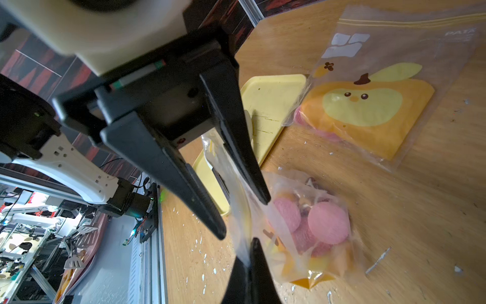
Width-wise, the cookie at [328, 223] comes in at 4.1 cm.
